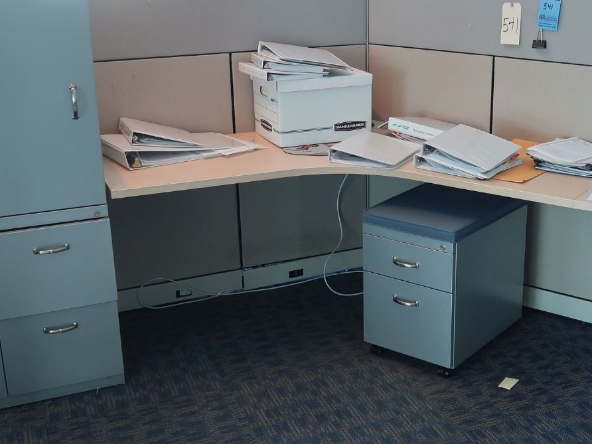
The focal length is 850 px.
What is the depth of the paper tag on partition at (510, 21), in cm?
285.2
